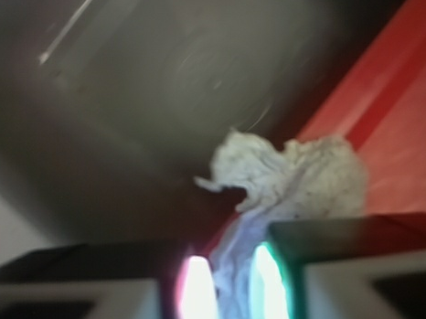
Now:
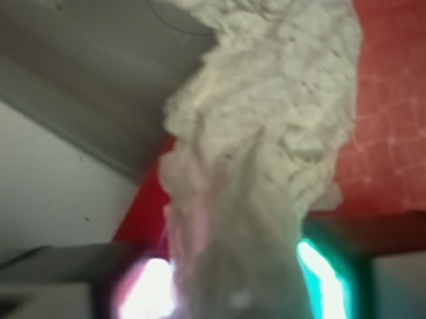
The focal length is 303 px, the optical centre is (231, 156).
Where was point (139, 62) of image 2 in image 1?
[144, 158]
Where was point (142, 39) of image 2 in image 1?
[150, 137]
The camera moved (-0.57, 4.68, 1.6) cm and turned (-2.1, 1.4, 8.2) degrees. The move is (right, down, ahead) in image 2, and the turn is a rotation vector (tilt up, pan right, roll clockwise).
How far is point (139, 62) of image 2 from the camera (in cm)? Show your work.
In image 1: (144, 158)
Lens distortion: small
Without the rotation = (144, 158) rotated by (2.1, -1.4, -8.2) degrees = (136, 160)
Parallax in y = 160 - 62 = 98 px
Pixels from centre = 160 - 156 = 4 px
Depth = (focal length × move down - pixels from centre × move ahead) / parallax = (303 × 4.68 - 4 × 1.6) / 98 = (1418.04 - 6.4) / 98 = 1411.64 / 98 = 14.4 cm
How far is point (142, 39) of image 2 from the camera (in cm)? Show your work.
In image 1: (150, 137)
Lens distortion: small
Without the rotation = (150, 137) rotated by (2.1, -1.4, -8.2) degrees = (139, 138)
Parallax in y = 138 - 39 = 99 px
Pixels from centre = 138 - 156 = -18 px
Depth = (focal length × move down - pixels from centre × move ahead) / parallax = (303 × 4.68 - (-18) × 1.6) / 99 = (1418.04 - (-28.8)) / 99 = 1446.84 / 99 = 14.6 cm
